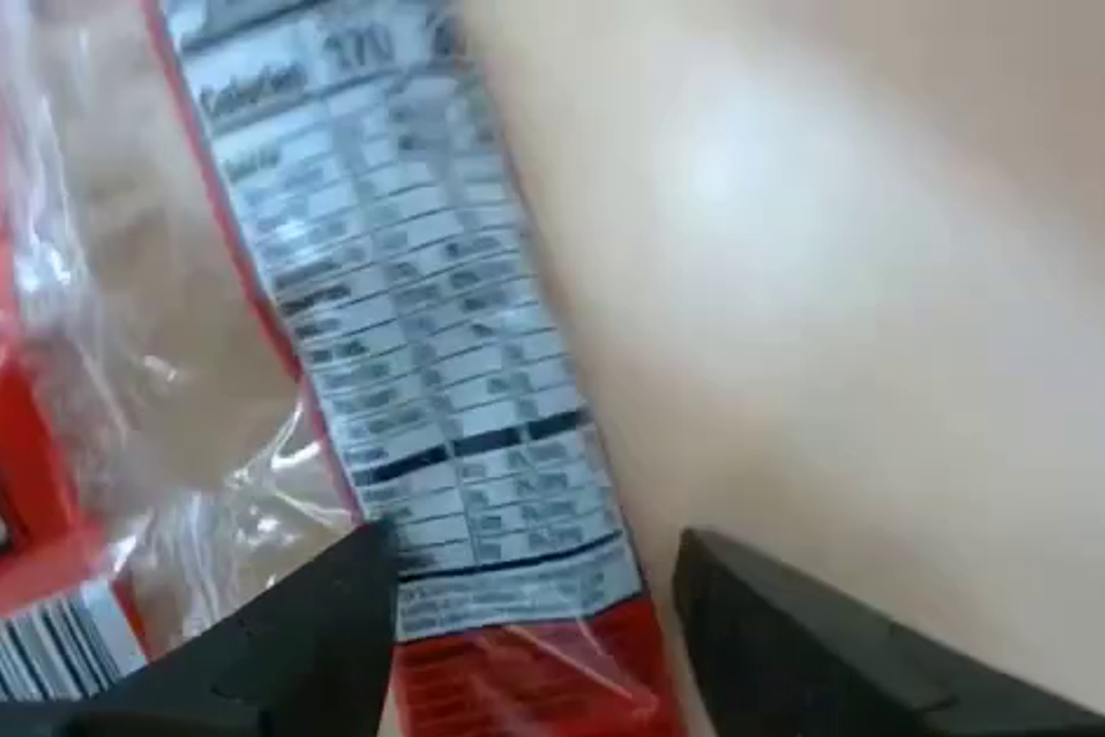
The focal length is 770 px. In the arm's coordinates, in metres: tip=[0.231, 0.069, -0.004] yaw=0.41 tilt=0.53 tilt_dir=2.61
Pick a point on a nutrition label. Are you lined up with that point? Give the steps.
Nutrition label: at (335, 92)
Where the gripper would land: (550, 558)
Error right in the image: about -0.026 m
Error up in the image: about 0.065 m
Image right, in the arm's axes = (cos(yaw), sin(yaw)) = (cos(0.41), sin(0.41)) = (0.917, 0.399)
Image up, in the arm's axes = (-sin(yaw), cos(yaw)) = (-0.399, 0.917)
Move = error right * image right + error up * image up = -0.026 * (0.917, 0.399) + 0.065 * (-0.399, 0.917) = (-0.050, 0.049) m
New position = tip + move = (0.231, 0.069) + (-0.050, 0.049) = (0.181, 0.118) m
Length of the move = sqrt((-0.050)^2 + 0.049^2) = 0.070 m
Lined up (within 0.02 m)? 0.070 >= 0.02, so no
